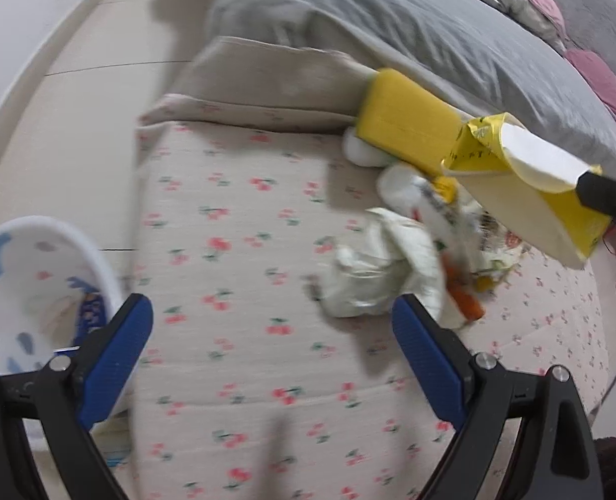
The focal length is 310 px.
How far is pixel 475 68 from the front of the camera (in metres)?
0.266

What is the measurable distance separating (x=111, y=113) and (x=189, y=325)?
0.681m

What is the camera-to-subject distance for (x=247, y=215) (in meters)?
0.221

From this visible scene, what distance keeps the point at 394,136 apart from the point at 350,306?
126 millimetres

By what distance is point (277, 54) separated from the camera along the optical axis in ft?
0.631

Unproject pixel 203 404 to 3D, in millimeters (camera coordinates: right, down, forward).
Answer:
(-59, 96, 163)

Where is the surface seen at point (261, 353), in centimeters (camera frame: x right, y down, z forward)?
(-2.8, 6.6, 18.7)

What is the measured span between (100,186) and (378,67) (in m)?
0.558

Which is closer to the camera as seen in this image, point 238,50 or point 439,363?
point 439,363

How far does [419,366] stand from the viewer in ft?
0.295

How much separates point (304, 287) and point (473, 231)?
137mm

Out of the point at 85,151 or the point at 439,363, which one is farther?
the point at 85,151

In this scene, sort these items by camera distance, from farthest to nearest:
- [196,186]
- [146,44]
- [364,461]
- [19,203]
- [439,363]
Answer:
1. [146,44]
2. [19,203]
3. [196,186]
4. [364,461]
5. [439,363]

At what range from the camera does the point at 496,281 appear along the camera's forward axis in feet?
0.865

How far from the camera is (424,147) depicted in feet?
0.735

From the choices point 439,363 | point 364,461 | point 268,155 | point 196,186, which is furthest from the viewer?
point 268,155

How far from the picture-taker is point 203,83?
21.1 centimetres

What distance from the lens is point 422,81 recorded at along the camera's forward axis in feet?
0.815

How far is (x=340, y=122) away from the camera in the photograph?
0.255 metres

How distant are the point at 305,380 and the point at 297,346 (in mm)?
24

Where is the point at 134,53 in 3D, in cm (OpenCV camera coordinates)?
(-51.9, -59.2, 69.0)

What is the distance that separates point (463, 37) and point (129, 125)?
68.2cm

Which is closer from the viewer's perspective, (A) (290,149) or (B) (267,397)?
(B) (267,397)
